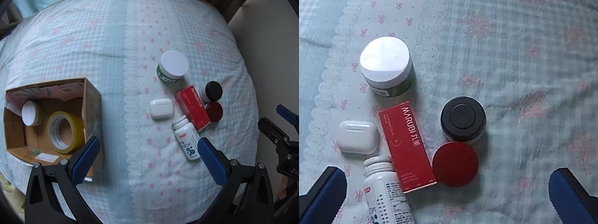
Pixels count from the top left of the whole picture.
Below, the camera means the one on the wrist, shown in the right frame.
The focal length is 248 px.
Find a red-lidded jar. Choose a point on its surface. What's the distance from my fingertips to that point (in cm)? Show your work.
Where the fingertips would meet: at (447, 169), depth ≈ 12.9 cm
Red-lidded jar: at (454, 162), depth ≈ 27.4 cm
Forward = object depth - fingertip depth = 27.4 - 12.9 = 14.5 cm
Right of the fingertips ≈ 0.9 cm
Down from the fingertips ≈ 3.3 cm
Distance = √(forward² + right² + down²) = √(14.5² + 0.9² + 3.3²) = 14.9 cm
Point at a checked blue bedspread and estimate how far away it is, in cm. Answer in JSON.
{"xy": [486, 7], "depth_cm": 38.7}
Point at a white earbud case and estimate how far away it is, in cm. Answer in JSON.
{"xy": [358, 137], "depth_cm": 30.6}
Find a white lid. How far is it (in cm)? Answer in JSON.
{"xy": [387, 68], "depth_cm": 29.9}
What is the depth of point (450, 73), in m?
0.348
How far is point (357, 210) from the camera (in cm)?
28.9
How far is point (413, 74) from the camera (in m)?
0.335
